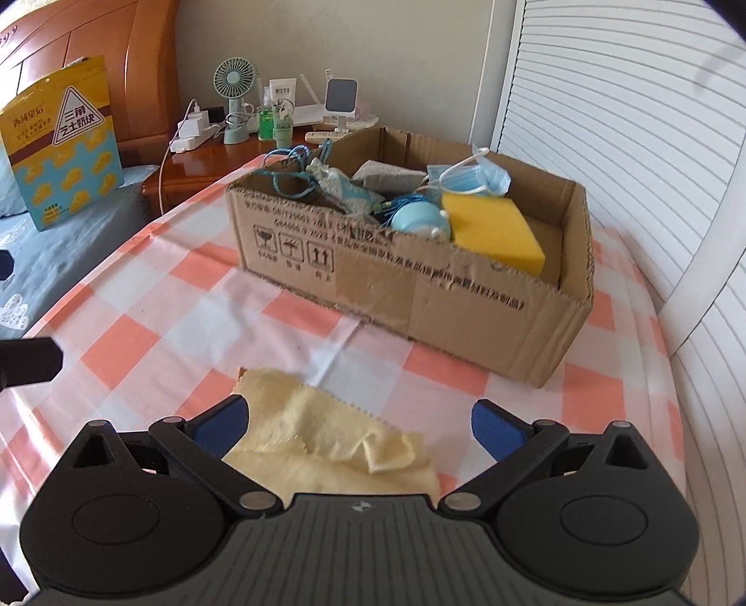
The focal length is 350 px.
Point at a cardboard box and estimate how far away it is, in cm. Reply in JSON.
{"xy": [420, 289], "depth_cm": 20.1}
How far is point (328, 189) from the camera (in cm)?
27.2
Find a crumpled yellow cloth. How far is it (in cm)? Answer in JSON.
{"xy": [327, 438], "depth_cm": 18.5}
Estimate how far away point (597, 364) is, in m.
0.22
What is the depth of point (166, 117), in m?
0.63
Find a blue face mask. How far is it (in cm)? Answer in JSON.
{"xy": [471, 175], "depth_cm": 31.2}
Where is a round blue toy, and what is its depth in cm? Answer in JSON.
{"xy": [420, 222], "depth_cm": 24.1}
